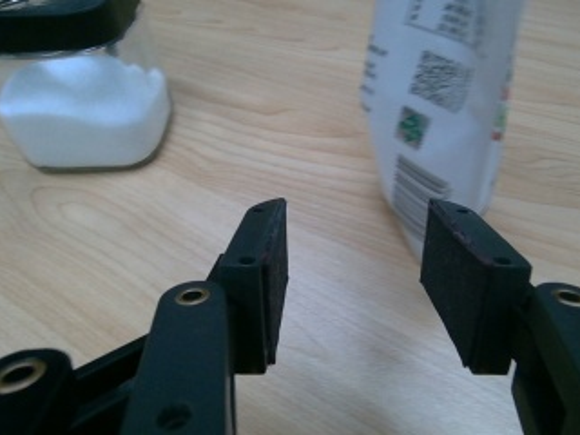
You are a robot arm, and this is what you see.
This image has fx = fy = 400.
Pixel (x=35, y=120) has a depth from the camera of 195 millimeters.
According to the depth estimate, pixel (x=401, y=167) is 148 millimeters from the camera.
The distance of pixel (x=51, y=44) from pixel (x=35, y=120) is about 44 millimeters.
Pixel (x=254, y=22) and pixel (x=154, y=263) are 266 millimeters apart.
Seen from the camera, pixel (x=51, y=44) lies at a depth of 167 millimeters.
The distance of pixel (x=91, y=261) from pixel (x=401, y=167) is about 138 millimeters.
